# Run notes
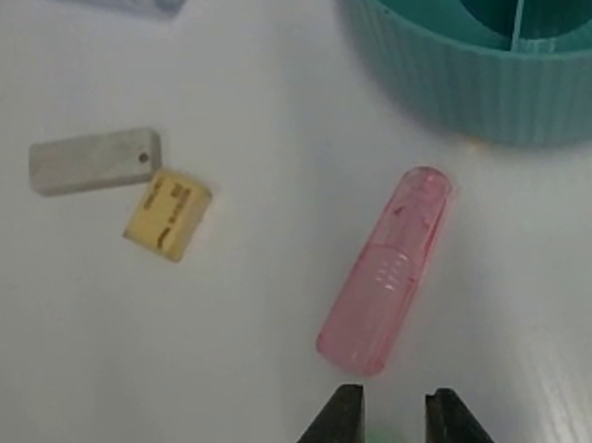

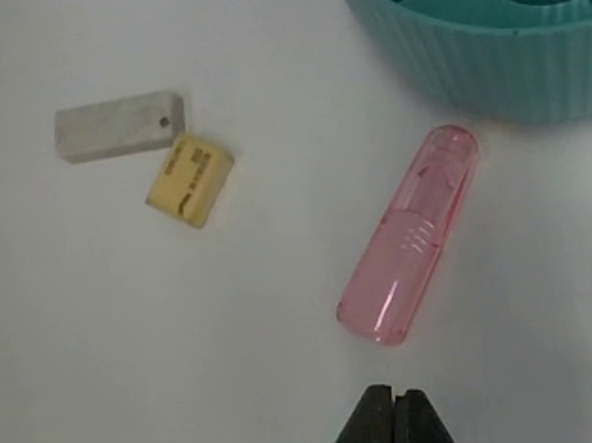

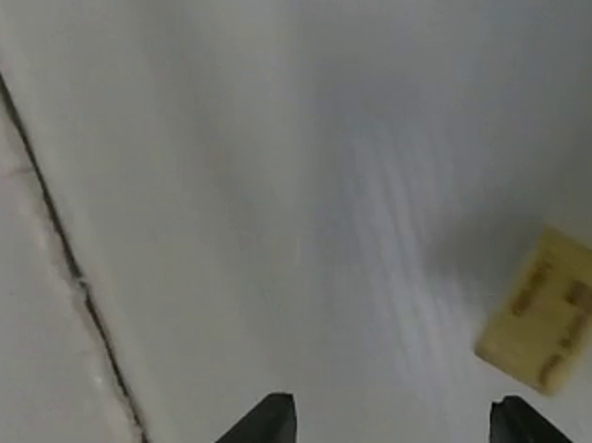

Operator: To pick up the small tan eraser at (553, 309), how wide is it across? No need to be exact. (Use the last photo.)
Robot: Approximately 2 cm
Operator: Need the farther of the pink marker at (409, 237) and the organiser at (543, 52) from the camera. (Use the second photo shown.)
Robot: The pink marker
